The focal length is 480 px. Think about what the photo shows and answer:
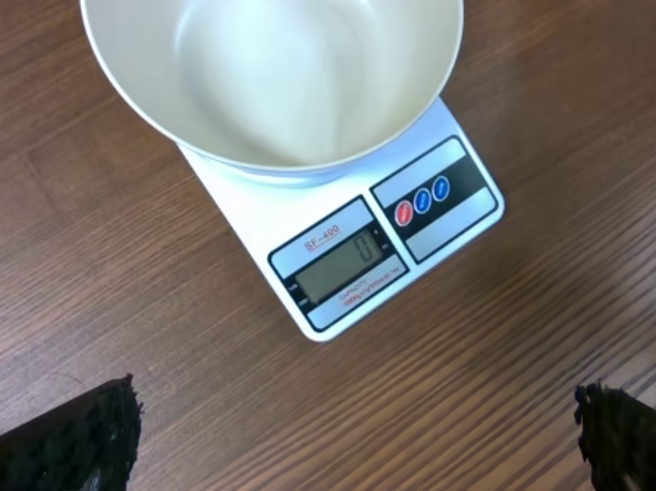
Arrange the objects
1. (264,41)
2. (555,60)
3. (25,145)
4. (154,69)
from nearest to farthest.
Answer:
(154,69) → (264,41) → (25,145) → (555,60)

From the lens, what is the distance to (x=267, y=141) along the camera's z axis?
270 mm

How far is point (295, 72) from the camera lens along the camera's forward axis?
0.277 meters

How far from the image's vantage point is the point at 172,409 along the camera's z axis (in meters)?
0.287

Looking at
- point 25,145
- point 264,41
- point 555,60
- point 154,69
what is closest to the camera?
point 154,69

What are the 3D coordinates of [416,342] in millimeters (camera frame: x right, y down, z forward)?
(56, 62, 300)

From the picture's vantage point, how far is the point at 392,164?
288mm

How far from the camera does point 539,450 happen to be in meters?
0.298

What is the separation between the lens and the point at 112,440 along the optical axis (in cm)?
9.0

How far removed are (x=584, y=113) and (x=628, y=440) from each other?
12.12 inches

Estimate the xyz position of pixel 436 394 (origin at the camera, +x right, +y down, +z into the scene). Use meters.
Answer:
(0.069, 0.095, 0.298)

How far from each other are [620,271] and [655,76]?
152 mm

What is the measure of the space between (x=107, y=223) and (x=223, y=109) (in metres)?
0.100

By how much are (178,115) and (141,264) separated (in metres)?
0.095

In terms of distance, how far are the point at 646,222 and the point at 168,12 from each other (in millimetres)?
337

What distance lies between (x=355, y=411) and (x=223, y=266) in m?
0.120

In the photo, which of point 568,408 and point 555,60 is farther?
point 555,60

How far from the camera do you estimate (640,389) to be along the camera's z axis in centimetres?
30.6

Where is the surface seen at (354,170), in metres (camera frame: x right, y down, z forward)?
(0.016, -0.045, 0.285)

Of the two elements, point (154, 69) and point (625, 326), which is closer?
point (154, 69)

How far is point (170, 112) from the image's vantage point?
248 millimetres

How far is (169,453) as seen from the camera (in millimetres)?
284

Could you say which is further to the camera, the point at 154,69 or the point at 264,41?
the point at 264,41
